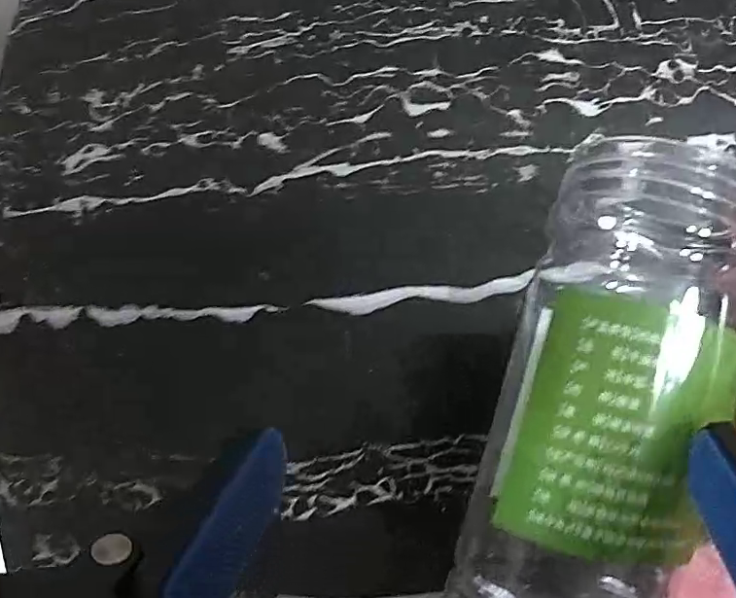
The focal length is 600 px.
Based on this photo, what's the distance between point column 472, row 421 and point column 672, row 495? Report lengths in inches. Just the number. 2.9
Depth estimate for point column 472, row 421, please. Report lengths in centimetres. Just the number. 18.0
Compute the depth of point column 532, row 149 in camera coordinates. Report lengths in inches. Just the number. 7.3
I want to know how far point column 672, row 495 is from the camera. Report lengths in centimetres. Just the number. 11.7
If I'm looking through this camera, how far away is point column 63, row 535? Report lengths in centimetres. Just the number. 20.0
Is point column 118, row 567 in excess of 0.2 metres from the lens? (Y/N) N
